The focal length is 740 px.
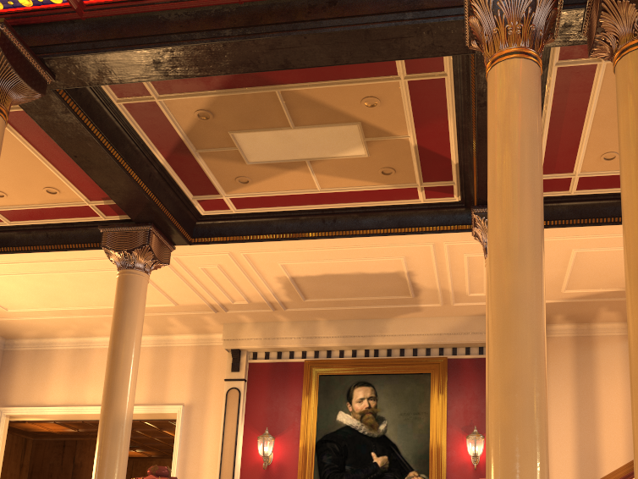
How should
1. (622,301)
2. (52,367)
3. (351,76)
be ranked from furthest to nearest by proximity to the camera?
1. (52,367)
2. (622,301)
3. (351,76)

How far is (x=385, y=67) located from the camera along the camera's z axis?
21.7 ft

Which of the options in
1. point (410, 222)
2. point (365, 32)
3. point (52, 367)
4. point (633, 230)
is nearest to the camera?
point (633, 230)

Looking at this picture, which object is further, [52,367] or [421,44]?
[52,367]

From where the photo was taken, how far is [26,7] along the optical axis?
6.25 m

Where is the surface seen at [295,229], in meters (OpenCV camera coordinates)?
(-0.28, -0.10, 9.03)

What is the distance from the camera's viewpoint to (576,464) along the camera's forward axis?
1148 cm

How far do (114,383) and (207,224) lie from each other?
225 centimetres

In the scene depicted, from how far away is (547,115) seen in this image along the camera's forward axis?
276 inches

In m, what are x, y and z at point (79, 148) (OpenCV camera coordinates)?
(-2.28, -0.82, 7.46)

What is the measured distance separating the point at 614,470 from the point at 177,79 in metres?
9.21

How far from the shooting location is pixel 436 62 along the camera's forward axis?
21.4ft

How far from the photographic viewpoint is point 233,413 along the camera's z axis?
1280 cm

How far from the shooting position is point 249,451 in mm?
12552

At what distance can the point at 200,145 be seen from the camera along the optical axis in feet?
25.8

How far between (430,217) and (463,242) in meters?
1.27

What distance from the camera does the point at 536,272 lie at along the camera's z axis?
4.42 m

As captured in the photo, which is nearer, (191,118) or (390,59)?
(390,59)

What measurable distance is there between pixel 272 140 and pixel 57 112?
6.45 feet

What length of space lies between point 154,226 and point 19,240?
2.15 meters

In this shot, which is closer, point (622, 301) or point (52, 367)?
point (622, 301)

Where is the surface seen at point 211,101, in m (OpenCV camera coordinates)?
(-0.99, -1.22, 7.19)

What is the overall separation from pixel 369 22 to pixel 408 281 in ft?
18.9
